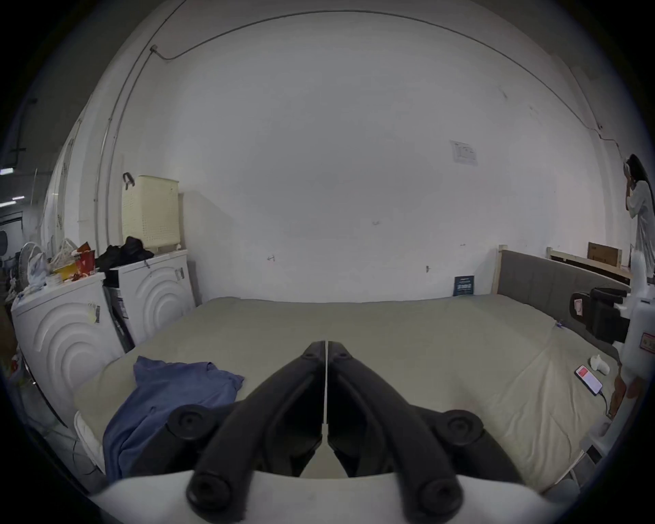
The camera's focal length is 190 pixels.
<question>Between pixel (239, 116) and pixel (493, 308), which is nearer the lens? Tell me briefly.</question>
<answer>Of pixel (493, 308) and pixel (239, 116), nearest the camera position is pixel (493, 308).</answer>
<question>Do you think pixel (202, 264) or pixel (215, 306) is closer to the camera? Tell me briefly.</question>
<answer>Comparing how far pixel (202, 264) and pixel (215, 306) are from the camera, the nearer is pixel (215, 306).</answer>
<question>So how far away from us is pixel (287, 297) in this picture? Tell me briefly.</question>
<answer>The camera is separated from pixel (287, 297) by 120.2 centimeters.</answer>
<question>Find the depth of pixel (304, 210). Tell me briefly.</question>
<answer>The distance from the camera to pixel (304, 210) is 110.0 centimeters.</answer>
<question>I want to know how far pixel (316, 168) is from the camera. Tell me briefly.</question>
<answer>Pixel (316, 168) is at a depth of 105.0 centimeters.</answer>
